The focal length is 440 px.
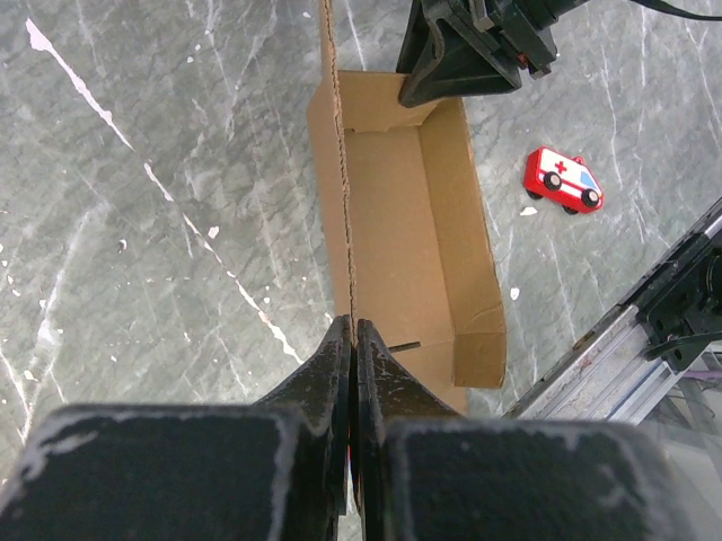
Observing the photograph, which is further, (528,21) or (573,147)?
(573,147)

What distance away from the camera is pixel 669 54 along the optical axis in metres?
0.425

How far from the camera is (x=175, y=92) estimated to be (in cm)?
30.3

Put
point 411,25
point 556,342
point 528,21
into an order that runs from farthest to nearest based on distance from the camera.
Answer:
point 556,342
point 411,25
point 528,21

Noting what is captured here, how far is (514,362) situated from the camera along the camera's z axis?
368 mm

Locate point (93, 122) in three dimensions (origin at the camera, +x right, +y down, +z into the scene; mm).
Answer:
(-176, -100, 289)

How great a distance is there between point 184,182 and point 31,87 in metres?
0.109

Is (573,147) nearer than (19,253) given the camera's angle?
No

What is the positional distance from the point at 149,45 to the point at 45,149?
0.320 ft

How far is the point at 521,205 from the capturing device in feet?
1.228

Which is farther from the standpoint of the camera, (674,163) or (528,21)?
(674,163)

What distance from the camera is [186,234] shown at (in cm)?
30.2

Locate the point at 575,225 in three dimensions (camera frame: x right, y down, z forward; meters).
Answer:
(0.191, -0.042, 0.389)

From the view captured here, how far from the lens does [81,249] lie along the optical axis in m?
0.285

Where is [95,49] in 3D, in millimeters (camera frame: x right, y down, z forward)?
(-176, -149, 291)

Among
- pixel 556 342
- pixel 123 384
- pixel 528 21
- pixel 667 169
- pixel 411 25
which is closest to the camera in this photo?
pixel 528 21

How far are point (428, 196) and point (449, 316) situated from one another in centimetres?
9.3

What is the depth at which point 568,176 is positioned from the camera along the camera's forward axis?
1.198 ft

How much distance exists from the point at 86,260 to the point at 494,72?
282 mm

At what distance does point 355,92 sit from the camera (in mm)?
294

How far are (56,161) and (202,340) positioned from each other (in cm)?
14.9

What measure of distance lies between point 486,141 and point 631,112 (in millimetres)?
160

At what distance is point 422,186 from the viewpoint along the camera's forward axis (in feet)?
1.110
